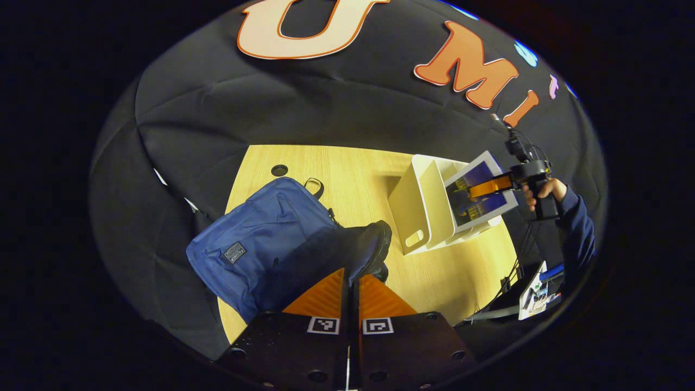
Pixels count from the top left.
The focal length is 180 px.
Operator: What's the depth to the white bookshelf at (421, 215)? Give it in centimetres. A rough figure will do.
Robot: 39
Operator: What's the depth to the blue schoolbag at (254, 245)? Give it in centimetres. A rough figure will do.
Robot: 30
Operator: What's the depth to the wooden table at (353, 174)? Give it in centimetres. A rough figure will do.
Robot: 61
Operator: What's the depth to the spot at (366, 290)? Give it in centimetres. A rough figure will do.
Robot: 10
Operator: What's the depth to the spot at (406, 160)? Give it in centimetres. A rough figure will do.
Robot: 72
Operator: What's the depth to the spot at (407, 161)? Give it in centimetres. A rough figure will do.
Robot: 72
